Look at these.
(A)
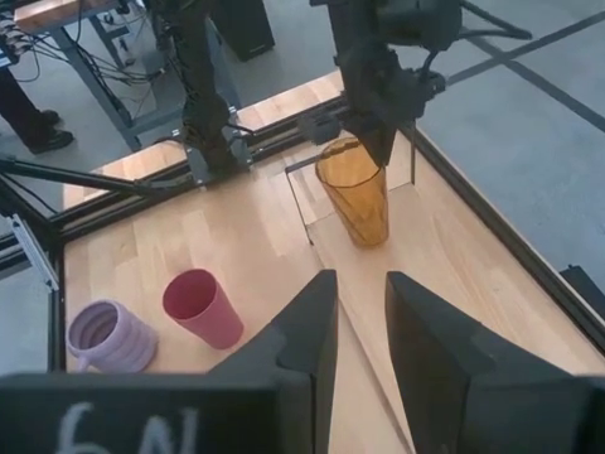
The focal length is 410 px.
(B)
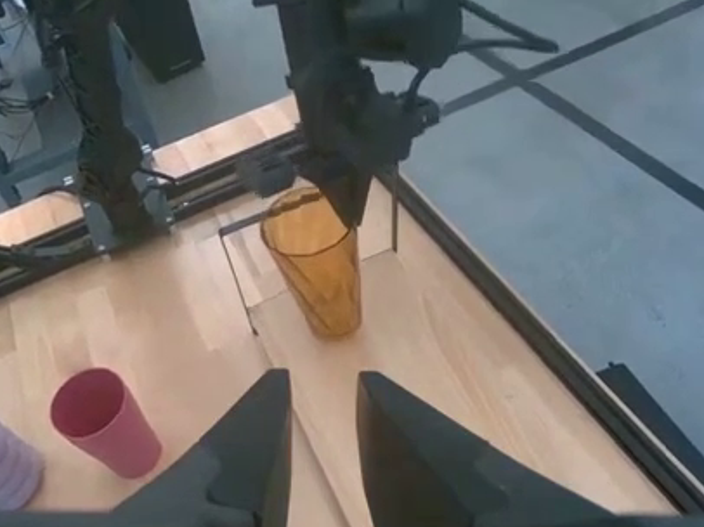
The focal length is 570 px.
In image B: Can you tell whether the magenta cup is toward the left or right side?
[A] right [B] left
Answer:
[B]
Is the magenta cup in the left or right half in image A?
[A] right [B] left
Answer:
[B]
